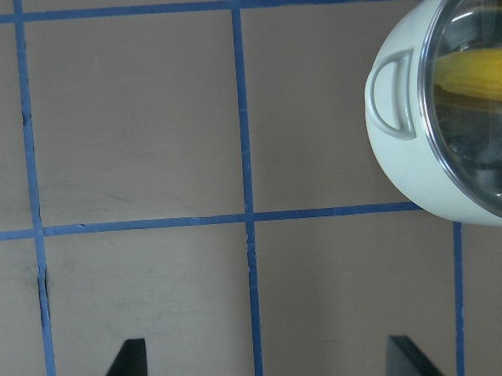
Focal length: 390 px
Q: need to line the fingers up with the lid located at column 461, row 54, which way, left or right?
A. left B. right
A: B. right
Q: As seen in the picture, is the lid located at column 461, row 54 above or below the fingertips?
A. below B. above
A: B. above
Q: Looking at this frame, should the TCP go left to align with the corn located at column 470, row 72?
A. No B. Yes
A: A. No
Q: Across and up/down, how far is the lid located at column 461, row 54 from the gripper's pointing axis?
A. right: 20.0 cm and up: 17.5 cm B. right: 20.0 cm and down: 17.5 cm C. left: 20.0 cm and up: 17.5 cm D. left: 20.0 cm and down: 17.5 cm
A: A. right: 20.0 cm and up: 17.5 cm
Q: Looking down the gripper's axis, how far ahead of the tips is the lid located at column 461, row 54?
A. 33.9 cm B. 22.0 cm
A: B. 22.0 cm
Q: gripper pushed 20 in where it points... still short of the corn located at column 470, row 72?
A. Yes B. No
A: B. No
